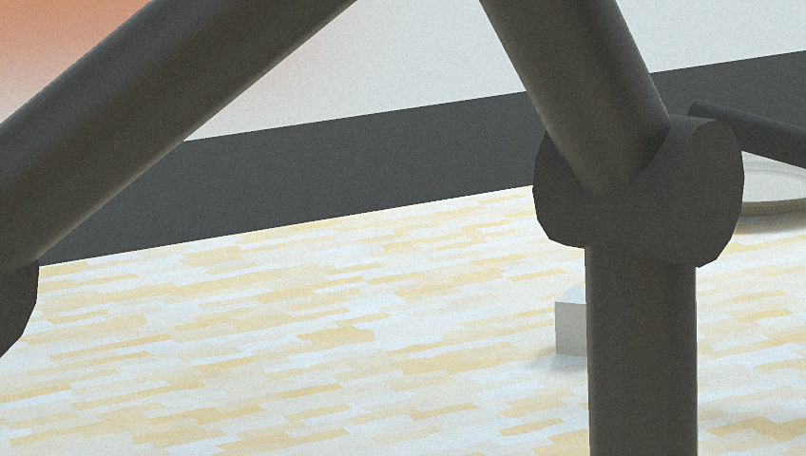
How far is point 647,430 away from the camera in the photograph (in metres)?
0.941

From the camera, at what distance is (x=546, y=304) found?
53.57 inches

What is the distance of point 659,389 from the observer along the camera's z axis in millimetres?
936

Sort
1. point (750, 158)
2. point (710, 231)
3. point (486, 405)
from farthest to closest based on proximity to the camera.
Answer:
point (750, 158)
point (486, 405)
point (710, 231)

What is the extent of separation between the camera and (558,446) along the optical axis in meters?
1.132

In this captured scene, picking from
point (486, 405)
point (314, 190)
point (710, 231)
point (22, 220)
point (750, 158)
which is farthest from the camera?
point (314, 190)

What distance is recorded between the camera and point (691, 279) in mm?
935

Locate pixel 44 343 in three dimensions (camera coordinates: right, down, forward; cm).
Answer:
(-22.1, 7.1, 133.5)

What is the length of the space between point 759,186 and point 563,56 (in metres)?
0.766

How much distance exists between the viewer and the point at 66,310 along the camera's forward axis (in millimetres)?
1398

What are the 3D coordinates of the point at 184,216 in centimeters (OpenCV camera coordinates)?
(-51.1, -2.8, 507.9)

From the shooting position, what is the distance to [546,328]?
1.316 metres

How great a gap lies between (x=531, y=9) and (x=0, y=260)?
22.4 cm

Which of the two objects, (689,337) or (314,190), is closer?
(689,337)

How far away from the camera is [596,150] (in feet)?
2.916

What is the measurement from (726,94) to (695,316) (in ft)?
16.941

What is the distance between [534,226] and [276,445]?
0.428m

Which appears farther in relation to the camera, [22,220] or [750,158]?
[750,158]

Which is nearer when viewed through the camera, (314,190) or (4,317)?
(4,317)

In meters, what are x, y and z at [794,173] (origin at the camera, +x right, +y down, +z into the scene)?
(0.291, -0.041, 1.612)

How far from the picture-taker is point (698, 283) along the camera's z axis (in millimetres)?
1387

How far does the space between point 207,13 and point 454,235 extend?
2.435 feet

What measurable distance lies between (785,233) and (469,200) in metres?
0.246
